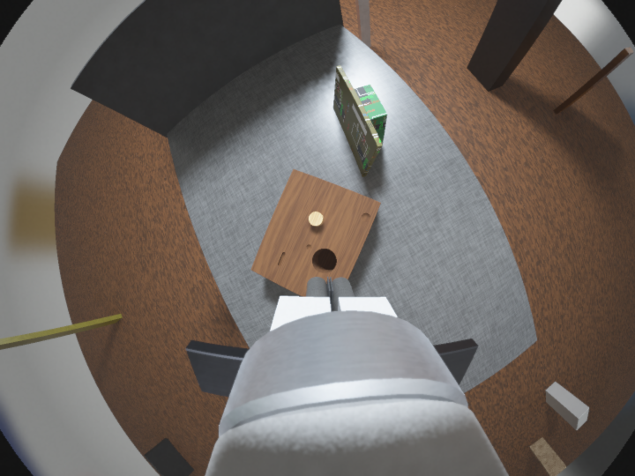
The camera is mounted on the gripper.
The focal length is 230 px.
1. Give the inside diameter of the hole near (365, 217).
1.5 cm
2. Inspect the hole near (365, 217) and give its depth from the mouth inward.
0.3 cm
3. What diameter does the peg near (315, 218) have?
2.3 cm
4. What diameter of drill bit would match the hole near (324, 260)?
4.2 cm
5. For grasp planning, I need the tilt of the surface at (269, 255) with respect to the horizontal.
0°
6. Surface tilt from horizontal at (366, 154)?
79°
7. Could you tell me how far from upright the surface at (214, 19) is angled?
0°
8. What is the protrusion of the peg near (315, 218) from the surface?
1.3 cm
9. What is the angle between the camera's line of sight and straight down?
11°
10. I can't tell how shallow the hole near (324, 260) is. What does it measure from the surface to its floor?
5.5 cm
